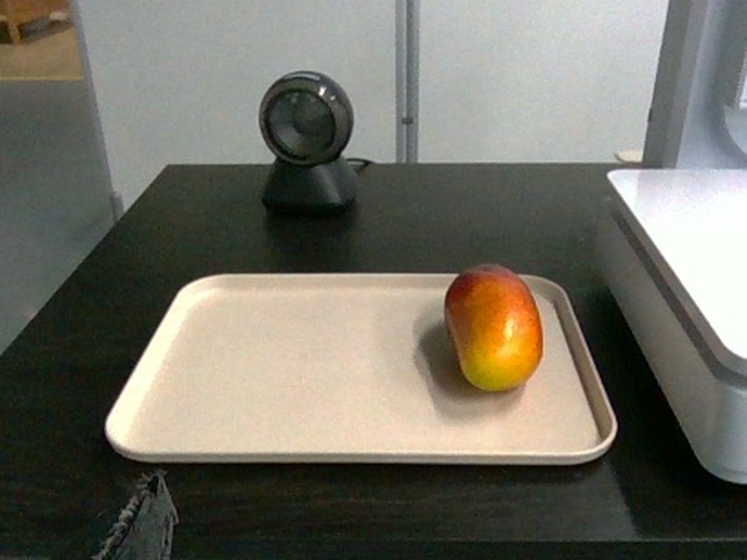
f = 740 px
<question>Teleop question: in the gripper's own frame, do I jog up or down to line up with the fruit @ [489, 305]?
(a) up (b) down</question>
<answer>b</answer>
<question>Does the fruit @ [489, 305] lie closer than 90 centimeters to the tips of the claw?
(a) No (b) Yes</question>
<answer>b</answer>
